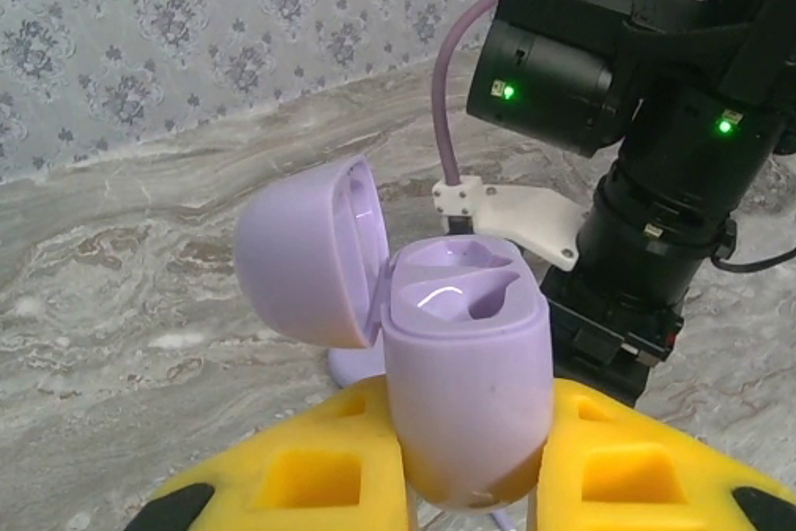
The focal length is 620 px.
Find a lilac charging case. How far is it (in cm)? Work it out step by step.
Location: (456, 308)
Opposite edges: (293, 176), (540, 452)
Size in pixels = √((540 − 293)² + (452 − 176)²) = 370 px
True size ≈ 4.5 cm
Distance = focal length × true size / size in pixels = 620 × 4.5 / 370 = 7.5 cm
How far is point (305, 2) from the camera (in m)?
0.644
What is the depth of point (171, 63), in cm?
58.4
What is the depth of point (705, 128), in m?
0.235
